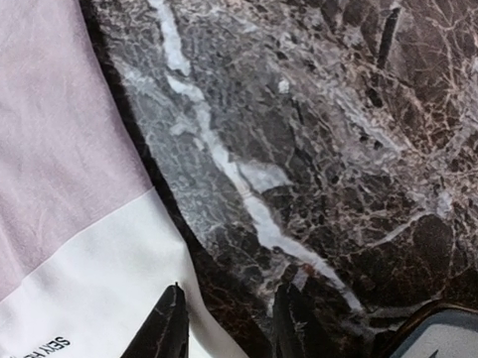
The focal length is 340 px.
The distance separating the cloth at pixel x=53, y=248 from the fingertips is 2.8 inches.
